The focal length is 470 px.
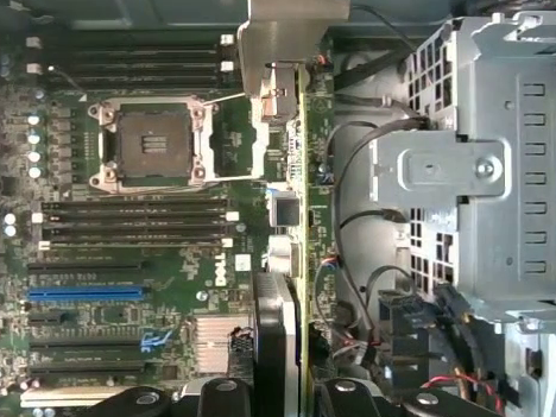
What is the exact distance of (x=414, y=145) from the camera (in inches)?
11.83

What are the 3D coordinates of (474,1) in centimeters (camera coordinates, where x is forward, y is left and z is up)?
(31.6, -13.1, 13.8)

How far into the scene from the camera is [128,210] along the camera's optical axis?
36.5cm

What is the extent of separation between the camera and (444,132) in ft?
0.992

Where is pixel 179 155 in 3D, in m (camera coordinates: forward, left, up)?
(0.367, 0.078, 0.042)

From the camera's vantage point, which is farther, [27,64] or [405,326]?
[27,64]

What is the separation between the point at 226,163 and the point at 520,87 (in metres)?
0.212

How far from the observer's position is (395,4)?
33.6cm

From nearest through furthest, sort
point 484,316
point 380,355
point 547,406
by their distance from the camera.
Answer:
point 484,316, point 547,406, point 380,355

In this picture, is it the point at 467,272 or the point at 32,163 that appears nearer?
the point at 467,272

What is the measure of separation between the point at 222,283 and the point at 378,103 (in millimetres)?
196

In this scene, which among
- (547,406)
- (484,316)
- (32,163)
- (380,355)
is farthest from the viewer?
(32,163)

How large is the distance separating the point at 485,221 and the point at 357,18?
178 mm

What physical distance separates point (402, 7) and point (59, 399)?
1.291 feet

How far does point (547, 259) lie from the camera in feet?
1.004

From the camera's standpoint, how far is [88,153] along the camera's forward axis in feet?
1.194

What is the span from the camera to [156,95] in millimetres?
367

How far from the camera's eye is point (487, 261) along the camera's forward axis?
30.4 cm

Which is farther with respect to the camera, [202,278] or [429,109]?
[202,278]

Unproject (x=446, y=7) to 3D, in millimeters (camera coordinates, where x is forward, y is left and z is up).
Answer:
(344, -122, 146)

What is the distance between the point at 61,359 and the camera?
0.364m

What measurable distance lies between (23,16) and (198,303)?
9.92 inches

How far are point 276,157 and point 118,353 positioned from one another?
7.87 inches
